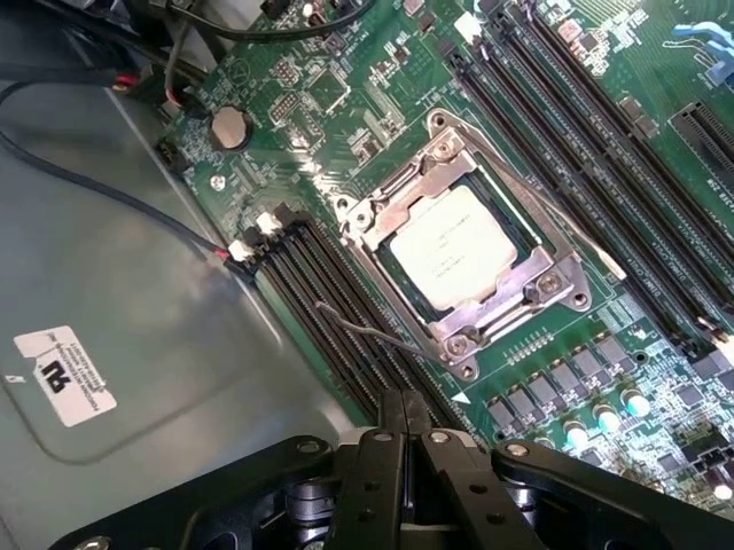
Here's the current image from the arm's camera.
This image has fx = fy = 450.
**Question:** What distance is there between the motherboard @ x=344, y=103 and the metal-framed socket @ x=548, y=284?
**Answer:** Around 11.9 cm

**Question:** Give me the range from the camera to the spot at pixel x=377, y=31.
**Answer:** Around 19.5 cm

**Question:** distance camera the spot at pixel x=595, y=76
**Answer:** Around 17.0 cm

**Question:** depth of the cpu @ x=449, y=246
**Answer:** Around 18.9 cm

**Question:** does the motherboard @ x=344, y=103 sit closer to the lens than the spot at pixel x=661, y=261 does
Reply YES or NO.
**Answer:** NO

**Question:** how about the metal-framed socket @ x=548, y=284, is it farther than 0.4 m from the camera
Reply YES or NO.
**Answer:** NO

